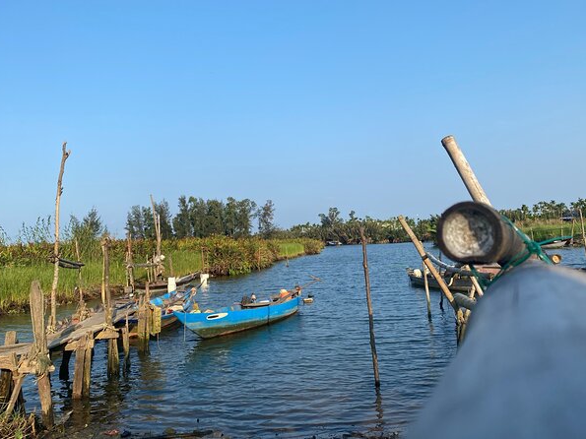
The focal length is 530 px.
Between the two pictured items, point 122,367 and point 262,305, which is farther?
point 262,305

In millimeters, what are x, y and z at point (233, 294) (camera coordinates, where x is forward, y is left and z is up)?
(32180, 3587, -4578)

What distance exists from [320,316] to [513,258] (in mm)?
22525

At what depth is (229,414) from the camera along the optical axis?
11344 mm

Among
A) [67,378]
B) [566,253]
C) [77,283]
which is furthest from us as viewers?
[566,253]

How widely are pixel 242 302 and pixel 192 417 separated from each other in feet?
32.6

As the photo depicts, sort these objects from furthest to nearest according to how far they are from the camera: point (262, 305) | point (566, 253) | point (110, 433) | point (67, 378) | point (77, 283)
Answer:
point (566, 253) > point (77, 283) > point (262, 305) > point (67, 378) > point (110, 433)

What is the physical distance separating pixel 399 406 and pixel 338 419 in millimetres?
1559

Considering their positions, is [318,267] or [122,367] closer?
[122,367]

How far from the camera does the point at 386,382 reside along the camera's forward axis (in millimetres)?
13073

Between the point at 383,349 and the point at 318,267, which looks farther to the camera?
the point at 318,267

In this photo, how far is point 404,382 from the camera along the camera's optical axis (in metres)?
13.1

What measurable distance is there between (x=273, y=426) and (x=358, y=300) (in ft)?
60.9

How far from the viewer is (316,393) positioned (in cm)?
1251

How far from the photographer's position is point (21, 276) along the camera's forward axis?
84.2ft

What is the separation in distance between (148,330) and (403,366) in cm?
802

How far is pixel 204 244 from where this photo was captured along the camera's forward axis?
48131mm

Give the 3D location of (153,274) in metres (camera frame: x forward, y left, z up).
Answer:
(35.68, 9.43, -3.69)

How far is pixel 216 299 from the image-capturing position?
30.1 m

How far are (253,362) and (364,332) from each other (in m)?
5.26

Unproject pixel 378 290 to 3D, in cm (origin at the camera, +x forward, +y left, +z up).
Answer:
(3228, -520, -434)

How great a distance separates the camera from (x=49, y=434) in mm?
9537

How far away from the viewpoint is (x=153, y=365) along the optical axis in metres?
15.8
